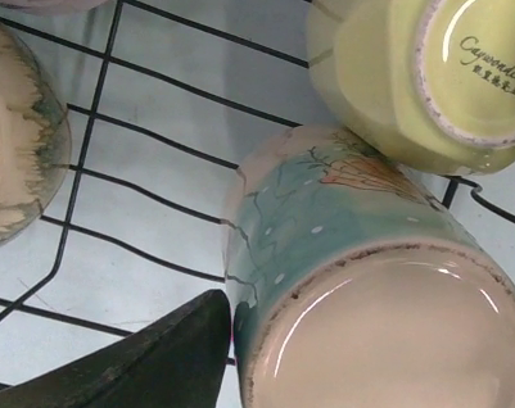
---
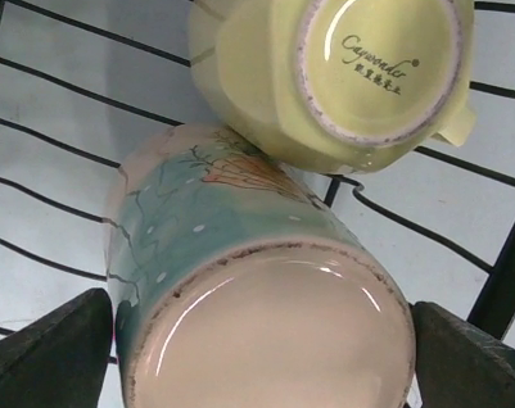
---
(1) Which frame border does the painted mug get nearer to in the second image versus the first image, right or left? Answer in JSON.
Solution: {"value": "left"}
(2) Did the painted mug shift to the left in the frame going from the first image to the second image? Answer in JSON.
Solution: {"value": "yes"}
